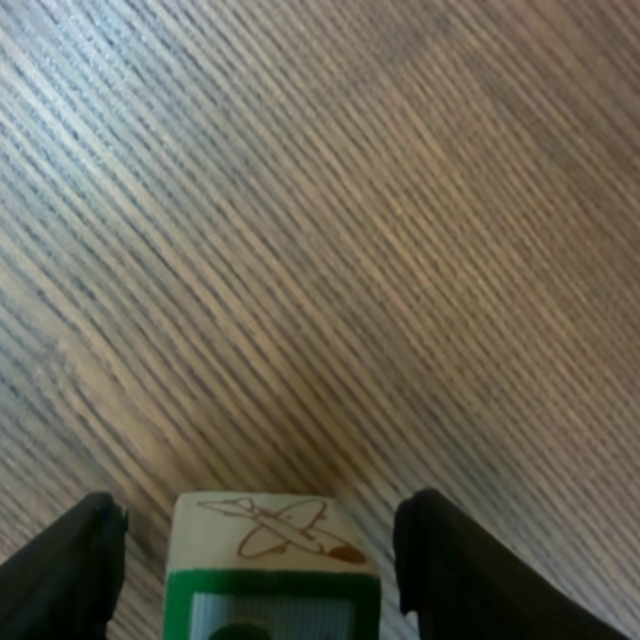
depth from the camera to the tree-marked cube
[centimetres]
7.7

